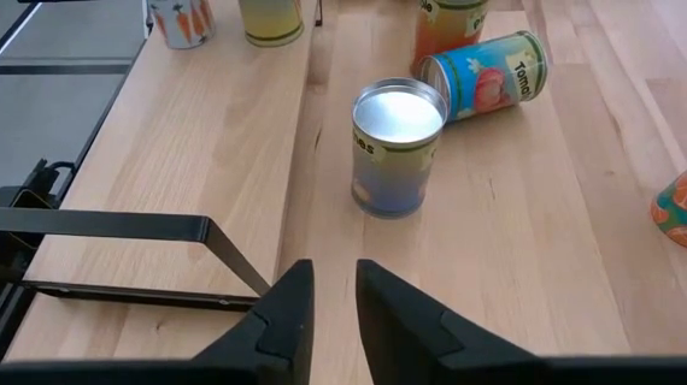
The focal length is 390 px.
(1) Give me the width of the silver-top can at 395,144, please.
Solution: 59 millimetres
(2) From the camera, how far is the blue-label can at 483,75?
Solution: 349 millimetres
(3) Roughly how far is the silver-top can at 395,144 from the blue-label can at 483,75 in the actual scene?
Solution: 149 millimetres
